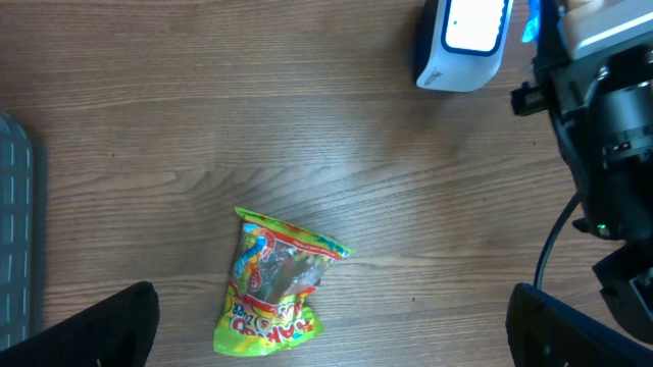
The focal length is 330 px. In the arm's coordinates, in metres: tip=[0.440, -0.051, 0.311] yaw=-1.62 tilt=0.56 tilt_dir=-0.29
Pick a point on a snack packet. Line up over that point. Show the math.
Snack packet: pixel (287, 255)
Going straight down, the gripper lands at: (290, 234)
Error right in the picture ≈ -0.003 m
Error up in the picture ≈ -0.022 m
Picture right, in the arm's axes = (cos(yaw), sin(yaw)) = (cos(-1.62), sin(-1.62)) = (-0.049, -0.999)
Picture up, in the arm's axes = (-sin(yaw), cos(yaw)) = (0.999, -0.049)
Move = error right × picture right + error up × picture up = -0.003 × (-0.049, -0.999) + (-0.022) × (0.999, -0.049) = (-0.022, 0.004) m
New position = tip + move = (0.440, -0.051) + (-0.022, 0.004) = (0.418, -0.047) m
Distance to move = √((-0.022)² + 0.004²) = 0.022 m
Lined up to begin with (within 0.02 m)? 0.022 ≥ 0.02, so no
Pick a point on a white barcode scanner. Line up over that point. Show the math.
White barcode scanner: pixel (463, 27)
Going straight down, the gripper lands at: (290, 234)
Error right in the picture ≈ 0.192 m
Error up in the picture ≈ 0.238 m
Picture right, in the arm's axes = (cos(yaw), sin(yaw)) = (cos(-1.62), sin(-1.62)) = (-0.049, -0.999)
Picture up, in the arm's axes = (-sin(yaw), cos(yaw)) = (0.999, -0.049)
Move = error right × picture right + error up × picture up = 0.192 × (-0.049, -0.999) + 0.238 × (0.999, -0.049) = (0.228, -0.203) m
New position = tip + move = (0.440, -0.051) + (0.228, -0.203) = (0.668, -0.254) m
Distance to move = √(0.228² + (-0.203)²) = 0.305 m
Lined up to begin with (within 0.02 m)? 0.305 ≥ 0.02, so no
